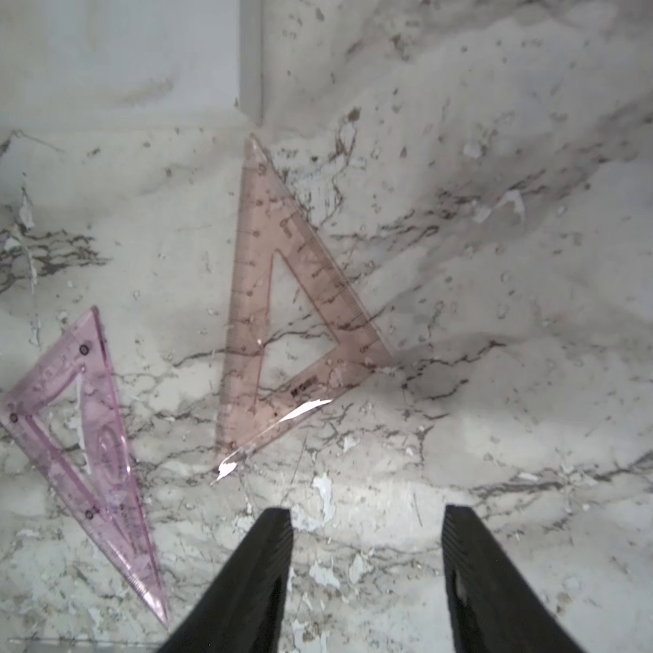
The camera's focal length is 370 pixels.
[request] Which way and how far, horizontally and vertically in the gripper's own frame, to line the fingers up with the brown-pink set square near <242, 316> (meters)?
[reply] 0.043 to the left and 0.030 up
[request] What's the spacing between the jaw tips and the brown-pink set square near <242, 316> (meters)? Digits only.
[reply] 0.079
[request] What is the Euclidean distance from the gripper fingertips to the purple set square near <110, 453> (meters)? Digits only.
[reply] 0.118
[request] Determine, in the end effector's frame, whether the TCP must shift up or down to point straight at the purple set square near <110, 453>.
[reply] down
